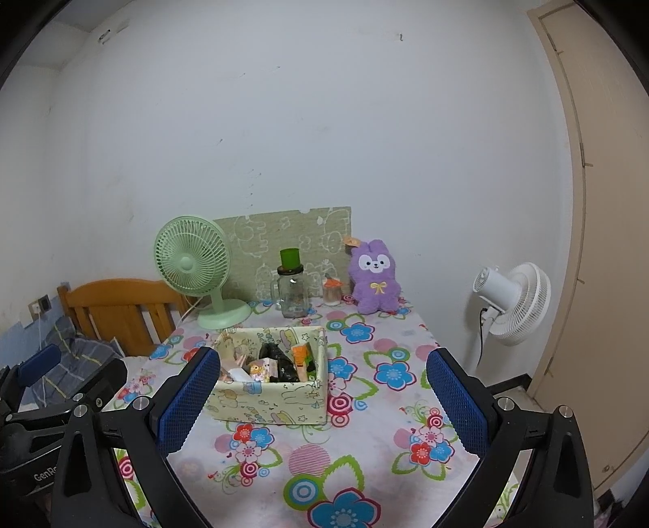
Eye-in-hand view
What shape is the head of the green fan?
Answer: Round
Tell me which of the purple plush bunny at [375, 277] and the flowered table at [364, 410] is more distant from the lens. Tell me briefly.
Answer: It would be the purple plush bunny.
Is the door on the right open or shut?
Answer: Shut
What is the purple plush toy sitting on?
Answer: The purple plush toy is sitting on the table with the floral cloth.
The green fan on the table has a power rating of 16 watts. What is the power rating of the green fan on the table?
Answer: The green fan is rated at 16 watts.
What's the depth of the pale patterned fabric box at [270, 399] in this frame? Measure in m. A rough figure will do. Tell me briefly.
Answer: It's about 0.32 m away.
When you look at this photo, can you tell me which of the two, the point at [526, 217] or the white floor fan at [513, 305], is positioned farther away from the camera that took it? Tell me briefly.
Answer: The point at [526, 217], it's more distant.
